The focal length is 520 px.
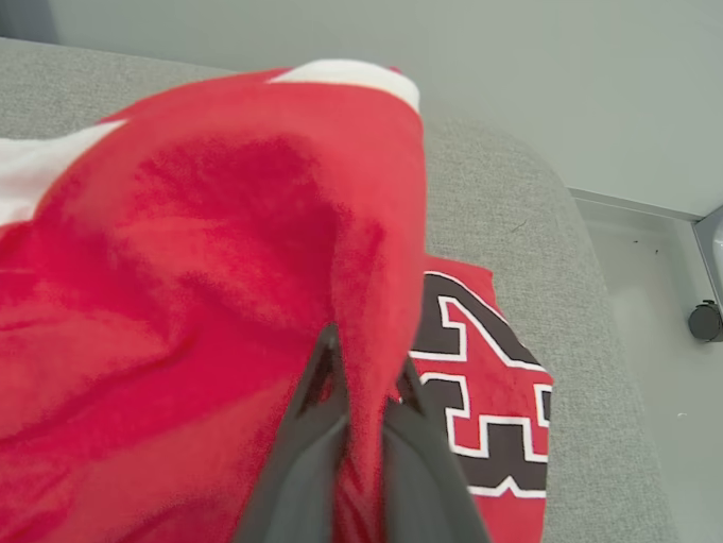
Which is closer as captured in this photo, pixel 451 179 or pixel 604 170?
pixel 451 179

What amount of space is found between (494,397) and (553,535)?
0.075 m

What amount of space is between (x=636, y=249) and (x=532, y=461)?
2.686 feet

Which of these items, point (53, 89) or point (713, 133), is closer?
point (53, 89)

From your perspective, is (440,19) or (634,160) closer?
(440,19)

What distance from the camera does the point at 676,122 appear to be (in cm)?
73.5

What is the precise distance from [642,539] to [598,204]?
0.760m

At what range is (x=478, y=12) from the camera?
56.8cm

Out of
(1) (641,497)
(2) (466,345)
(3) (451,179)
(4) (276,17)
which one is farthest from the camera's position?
(4) (276,17)

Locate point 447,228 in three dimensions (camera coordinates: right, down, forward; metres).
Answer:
(0.047, -0.023, 0.290)

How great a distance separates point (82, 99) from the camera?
0.260m

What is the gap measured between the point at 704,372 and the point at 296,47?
29.21 inches

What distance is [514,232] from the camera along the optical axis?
313 millimetres

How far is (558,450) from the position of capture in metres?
0.243

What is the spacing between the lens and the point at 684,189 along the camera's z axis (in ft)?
2.923

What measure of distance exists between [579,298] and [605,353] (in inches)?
1.33

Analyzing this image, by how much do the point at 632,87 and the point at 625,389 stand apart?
0.527m

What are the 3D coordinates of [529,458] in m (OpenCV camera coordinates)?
(0.062, 0.069, 0.194)

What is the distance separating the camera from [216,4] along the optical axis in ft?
1.745

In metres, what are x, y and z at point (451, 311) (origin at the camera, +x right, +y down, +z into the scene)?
(0.037, 0.017, 0.213)

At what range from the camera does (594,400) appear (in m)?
0.266

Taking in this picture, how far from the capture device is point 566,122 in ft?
2.363

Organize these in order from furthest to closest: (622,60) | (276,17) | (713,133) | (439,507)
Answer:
(713,133) → (622,60) → (276,17) → (439,507)
